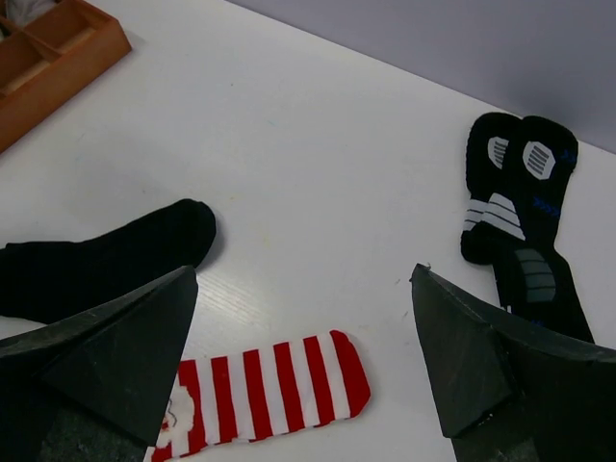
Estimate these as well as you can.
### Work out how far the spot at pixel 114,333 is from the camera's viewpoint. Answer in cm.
Roughly 9.1 cm.

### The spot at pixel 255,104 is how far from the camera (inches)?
20.3 in or so.

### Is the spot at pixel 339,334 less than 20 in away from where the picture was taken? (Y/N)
Y

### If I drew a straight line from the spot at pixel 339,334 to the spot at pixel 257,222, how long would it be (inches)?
Roughly 6.2 in.

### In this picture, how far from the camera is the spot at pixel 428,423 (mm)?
It's about 357 mm away.

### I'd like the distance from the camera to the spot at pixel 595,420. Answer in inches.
Estimated at 2.2 in.

